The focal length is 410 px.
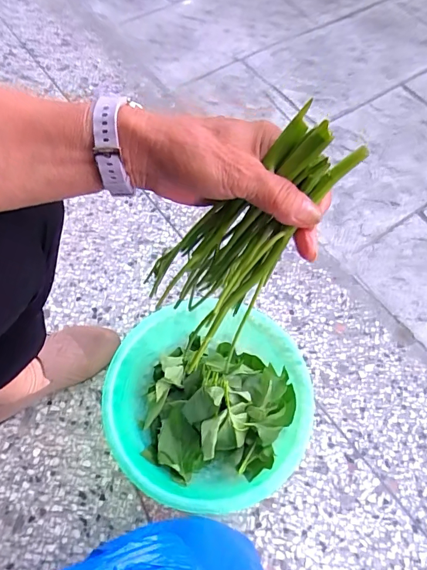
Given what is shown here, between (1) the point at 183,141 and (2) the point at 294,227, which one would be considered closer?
(1) the point at 183,141

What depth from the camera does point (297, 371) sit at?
68.5 cm

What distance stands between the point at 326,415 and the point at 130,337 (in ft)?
1.10

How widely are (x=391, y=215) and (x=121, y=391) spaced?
620mm

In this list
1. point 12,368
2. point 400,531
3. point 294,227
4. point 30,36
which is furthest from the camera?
point 30,36

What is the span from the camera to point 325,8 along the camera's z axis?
3.487 ft

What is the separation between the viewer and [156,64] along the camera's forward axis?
40.71 inches

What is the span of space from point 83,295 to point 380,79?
0.87 m

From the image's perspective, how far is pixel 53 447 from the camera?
617mm

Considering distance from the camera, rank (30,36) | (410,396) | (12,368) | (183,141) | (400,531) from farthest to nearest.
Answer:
1. (30,36)
2. (410,396)
3. (400,531)
4. (12,368)
5. (183,141)

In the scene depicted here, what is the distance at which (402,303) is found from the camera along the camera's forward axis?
745 mm

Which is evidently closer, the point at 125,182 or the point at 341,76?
the point at 125,182

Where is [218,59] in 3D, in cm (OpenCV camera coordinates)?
(1.2, -55.6, 100.7)

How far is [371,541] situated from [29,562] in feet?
1.55

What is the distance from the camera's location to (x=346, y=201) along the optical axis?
0.84 meters

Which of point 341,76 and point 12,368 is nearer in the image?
point 12,368

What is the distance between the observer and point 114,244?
774mm

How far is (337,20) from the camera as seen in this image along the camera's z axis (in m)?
1.05

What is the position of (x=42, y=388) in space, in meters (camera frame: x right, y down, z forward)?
(-0.251, 0.151, 0.599)

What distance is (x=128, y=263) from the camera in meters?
0.76

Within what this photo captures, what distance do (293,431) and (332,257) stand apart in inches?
13.22

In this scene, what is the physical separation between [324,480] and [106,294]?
18.42 inches

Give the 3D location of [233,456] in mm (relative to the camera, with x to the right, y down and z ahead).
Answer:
(28, 248, 592)
